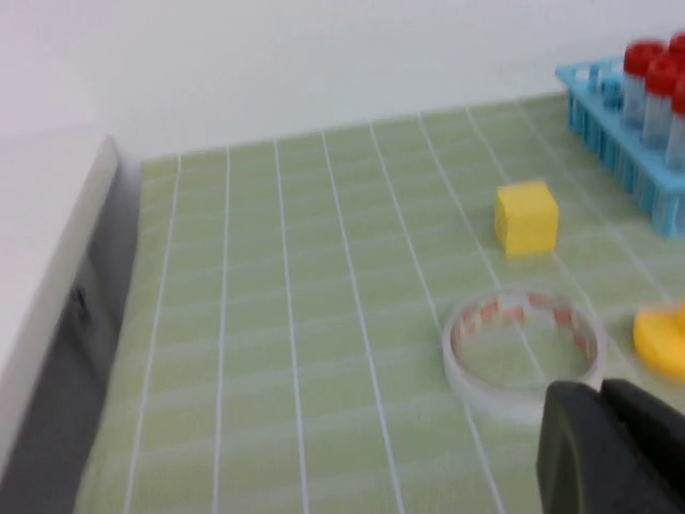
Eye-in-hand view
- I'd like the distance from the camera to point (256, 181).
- 64.5 cm
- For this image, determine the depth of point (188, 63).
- 65.2 cm
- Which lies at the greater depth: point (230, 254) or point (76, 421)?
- point (76, 421)
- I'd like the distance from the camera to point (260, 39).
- 64.3 cm
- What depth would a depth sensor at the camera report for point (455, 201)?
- 57.3 cm
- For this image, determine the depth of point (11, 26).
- 61.8 cm
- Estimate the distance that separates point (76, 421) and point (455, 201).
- 43.5 cm
